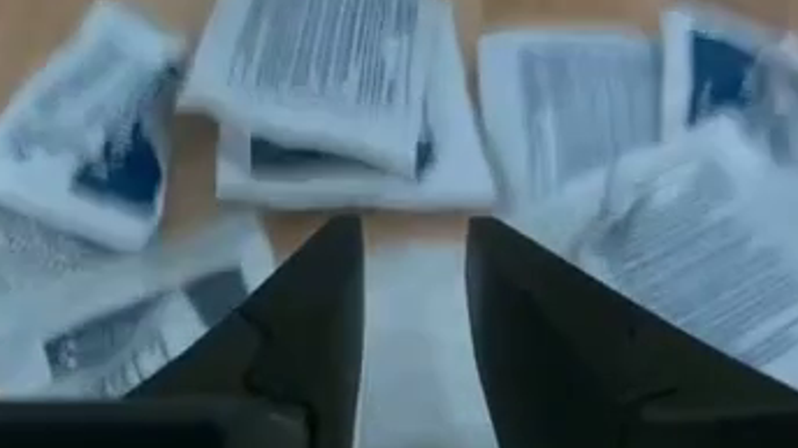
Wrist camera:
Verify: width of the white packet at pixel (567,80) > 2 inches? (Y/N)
N.
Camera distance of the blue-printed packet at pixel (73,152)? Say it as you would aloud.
Six inches.
